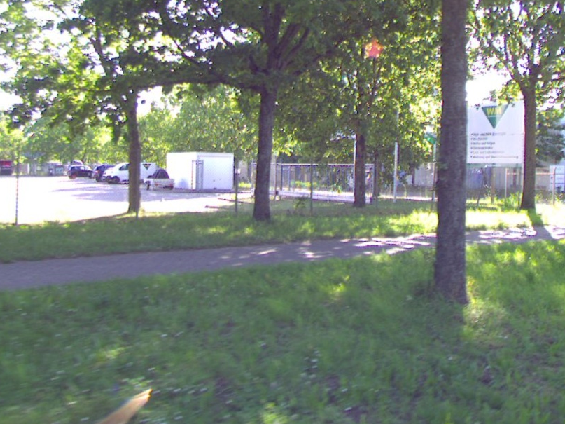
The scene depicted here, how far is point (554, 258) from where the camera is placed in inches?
459

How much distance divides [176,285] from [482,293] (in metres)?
3.32

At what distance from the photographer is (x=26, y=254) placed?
959cm

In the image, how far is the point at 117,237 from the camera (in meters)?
11.3

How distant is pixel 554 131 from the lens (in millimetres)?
54698

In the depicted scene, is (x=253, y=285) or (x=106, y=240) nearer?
(x=253, y=285)

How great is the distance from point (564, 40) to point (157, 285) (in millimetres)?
18787

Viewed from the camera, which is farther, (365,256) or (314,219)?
(314,219)

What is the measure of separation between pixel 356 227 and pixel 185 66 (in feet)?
18.0

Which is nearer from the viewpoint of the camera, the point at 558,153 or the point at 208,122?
the point at 208,122

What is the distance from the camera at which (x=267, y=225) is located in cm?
1466

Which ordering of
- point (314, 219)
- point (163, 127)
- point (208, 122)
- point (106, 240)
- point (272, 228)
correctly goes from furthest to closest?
point (163, 127) > point (208, 122) > point (314, 219) > point (272, 228) > point (106, 240)

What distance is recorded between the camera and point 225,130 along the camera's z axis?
168 ft

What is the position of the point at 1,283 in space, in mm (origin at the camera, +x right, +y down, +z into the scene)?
(-2986, 729, 7240)

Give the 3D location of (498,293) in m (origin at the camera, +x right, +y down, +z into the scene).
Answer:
(2.35, 0.85, 7.83)

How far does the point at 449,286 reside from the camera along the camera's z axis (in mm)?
7192

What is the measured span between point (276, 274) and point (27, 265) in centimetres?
340

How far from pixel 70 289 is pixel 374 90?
2178cm

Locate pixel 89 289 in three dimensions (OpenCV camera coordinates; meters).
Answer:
(-1.96, 0.75, 6.98)

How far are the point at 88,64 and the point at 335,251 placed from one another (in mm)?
5375

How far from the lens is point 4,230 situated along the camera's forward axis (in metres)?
12.1

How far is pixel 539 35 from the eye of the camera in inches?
865

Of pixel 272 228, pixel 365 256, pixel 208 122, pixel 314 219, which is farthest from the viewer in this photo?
pixel 208 122
